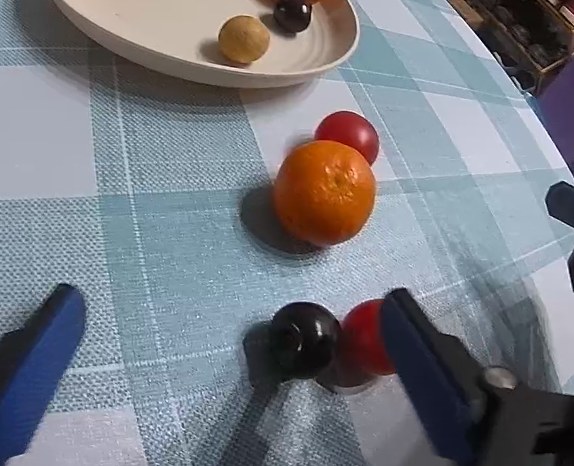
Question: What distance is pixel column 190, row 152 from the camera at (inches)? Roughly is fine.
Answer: 7

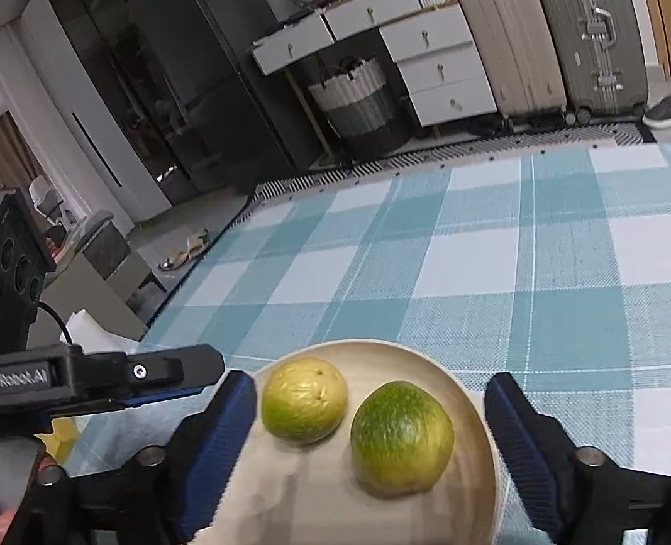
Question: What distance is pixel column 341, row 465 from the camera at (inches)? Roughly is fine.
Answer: 8

